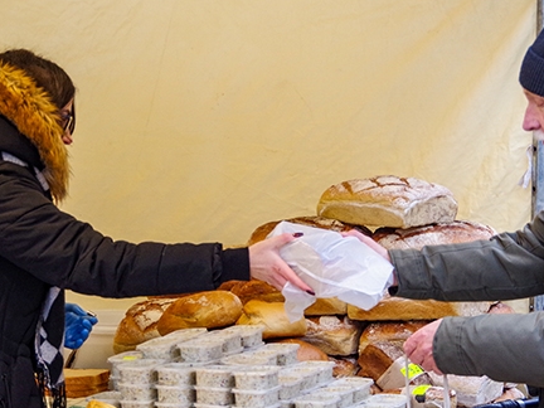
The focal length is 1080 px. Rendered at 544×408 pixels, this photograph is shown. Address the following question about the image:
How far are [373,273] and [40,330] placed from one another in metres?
1.04

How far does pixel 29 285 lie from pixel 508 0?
8.12 feet

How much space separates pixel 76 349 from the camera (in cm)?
426

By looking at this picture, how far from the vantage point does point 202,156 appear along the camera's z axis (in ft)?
17.7

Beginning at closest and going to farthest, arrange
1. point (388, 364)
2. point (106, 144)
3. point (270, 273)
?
point (270, 273)
point (388, 364)
point (106, 144)

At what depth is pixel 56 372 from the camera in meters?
3.45

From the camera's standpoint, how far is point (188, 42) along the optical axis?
17.5 feet

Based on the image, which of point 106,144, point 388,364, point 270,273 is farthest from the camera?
point 106,144

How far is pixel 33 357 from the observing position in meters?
3.37

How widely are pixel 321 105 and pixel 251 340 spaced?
1701 mm

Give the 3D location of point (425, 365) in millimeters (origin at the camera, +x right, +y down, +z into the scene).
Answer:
(411, 434, 2879)

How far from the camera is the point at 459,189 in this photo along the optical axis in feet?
16.1

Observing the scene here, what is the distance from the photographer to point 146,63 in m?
5.37

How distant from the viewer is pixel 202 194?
5412mm

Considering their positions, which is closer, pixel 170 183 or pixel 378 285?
pixel 378 285

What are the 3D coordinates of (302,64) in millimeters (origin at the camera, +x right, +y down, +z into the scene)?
(148, -664, 5196)

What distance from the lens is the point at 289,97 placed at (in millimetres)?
5246

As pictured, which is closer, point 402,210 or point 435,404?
point 435,404

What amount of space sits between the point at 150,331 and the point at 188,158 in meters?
1.31

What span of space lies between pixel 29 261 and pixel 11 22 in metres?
2.47

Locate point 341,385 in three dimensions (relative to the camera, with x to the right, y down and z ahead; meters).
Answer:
(0.24, 0.63, 3.74)

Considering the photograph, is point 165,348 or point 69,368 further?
point 69,368

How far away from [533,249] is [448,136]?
1.59m
